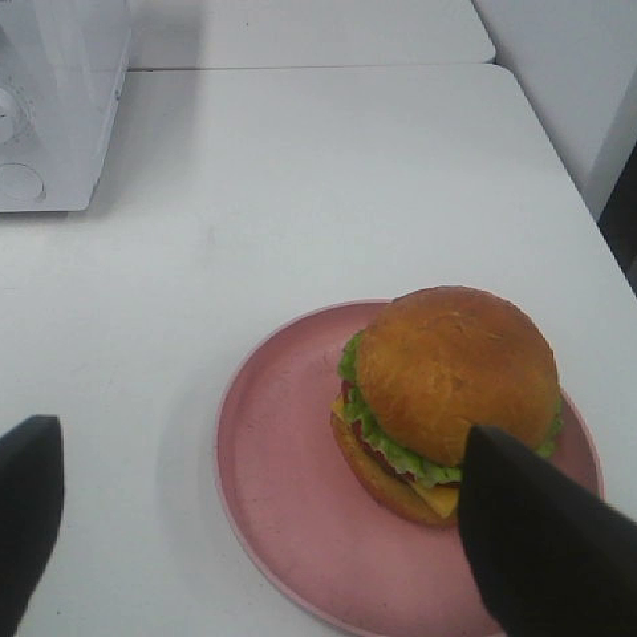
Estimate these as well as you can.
### How far left or right should I steer the arm to line up with the pink plate at (276,466)? Reply in plain English.
My estimate is 0.8 cm to the right.

### For alignment with the burger at (447,398), what lateral step should the arm take? Reply in plain English.
8.6 cm to the right or so.

### How far should the end effector advance along its axis to be level with the pink plate at (276,466)? Reply in plain English.
It's 21.8 cm.

### Tool tip moves 41 cm along its heading. Still short of the burger at (447,398) afterwards?
Nope

